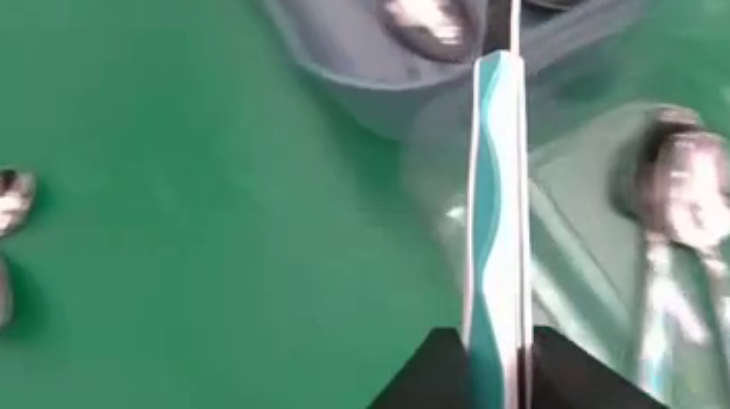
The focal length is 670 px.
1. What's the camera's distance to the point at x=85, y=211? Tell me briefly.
Its depth is about 37cm.
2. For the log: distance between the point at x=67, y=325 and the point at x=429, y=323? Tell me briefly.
Around 19cm, point to point.
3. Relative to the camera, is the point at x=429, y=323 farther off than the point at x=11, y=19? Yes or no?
no
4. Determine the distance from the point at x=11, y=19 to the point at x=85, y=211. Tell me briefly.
Estimated: 12cm.
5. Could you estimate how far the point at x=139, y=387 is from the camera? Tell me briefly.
Maybe 34cm.
